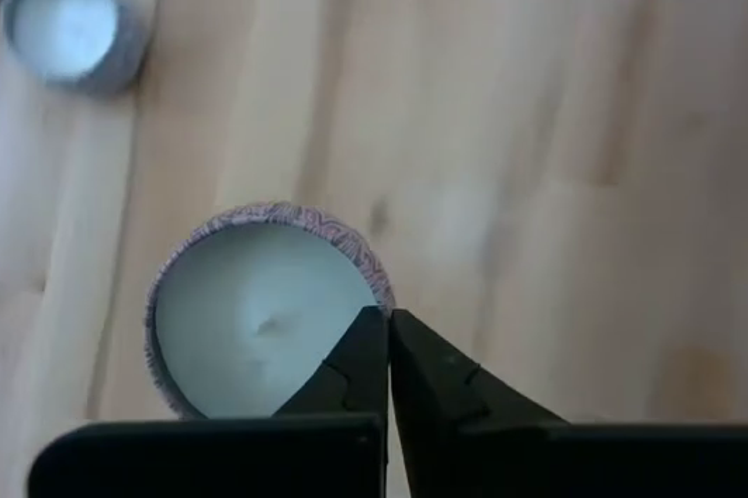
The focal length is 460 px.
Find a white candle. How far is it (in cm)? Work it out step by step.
Position in the image: (63, 20)
Endpoints: (13, 35), (114, 35)
Apparent span = 114 - 13 = 101 px
True span ≈ 5.3 cm
Distance = focal length · true span / apparent span = 460 · 5.3 / 101 = 24.1 cm
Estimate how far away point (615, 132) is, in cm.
25.6
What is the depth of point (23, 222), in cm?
26.2
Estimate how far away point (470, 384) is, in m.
0.07
